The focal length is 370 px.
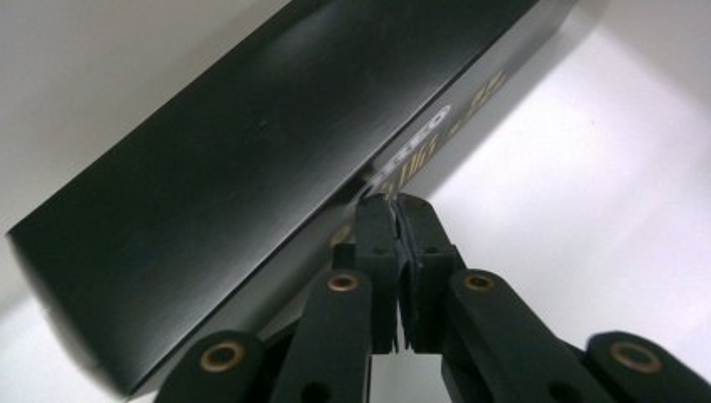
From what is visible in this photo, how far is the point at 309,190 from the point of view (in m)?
0.080

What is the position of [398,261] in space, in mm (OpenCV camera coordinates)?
(9, 12, 77)

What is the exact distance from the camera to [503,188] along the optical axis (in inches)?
5.38

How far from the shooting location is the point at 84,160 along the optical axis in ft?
0.493

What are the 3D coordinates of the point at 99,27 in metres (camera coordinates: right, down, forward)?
(-0.118, -0.081, 0.167)

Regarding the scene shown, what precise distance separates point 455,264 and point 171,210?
73mm

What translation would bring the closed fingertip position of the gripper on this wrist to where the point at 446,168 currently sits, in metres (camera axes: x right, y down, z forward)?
(0.025, -0.020, 0.026)

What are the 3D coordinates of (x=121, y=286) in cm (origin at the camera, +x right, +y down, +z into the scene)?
(-5.9, 2.1, 9.1)

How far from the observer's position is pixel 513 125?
143 millimetres

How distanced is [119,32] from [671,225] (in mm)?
242

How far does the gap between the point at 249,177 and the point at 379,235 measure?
0.041 m

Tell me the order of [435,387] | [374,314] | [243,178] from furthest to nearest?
[435,387]
[243,178]
[374,314]

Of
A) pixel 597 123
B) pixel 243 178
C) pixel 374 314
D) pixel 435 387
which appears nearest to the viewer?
pixel 374 314

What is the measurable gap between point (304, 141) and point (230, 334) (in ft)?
0.162

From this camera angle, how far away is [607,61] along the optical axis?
148 mm

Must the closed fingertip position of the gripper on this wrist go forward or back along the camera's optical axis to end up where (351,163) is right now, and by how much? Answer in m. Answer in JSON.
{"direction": "back", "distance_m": 0.034}

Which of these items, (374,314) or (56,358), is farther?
(56,358)

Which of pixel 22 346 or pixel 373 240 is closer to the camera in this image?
pixel 373 240

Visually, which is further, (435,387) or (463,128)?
(463,128)

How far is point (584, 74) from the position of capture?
0.147 meters

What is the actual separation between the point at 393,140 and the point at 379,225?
1.9 cm

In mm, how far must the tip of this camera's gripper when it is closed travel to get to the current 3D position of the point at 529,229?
57

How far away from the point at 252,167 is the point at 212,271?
2.9 cm

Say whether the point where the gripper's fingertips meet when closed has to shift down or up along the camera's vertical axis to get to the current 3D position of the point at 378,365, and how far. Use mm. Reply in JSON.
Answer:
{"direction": "down", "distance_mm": 48}

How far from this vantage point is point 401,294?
0.079m

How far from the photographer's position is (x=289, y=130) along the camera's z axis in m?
0.100

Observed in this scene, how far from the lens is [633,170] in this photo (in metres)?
0.136
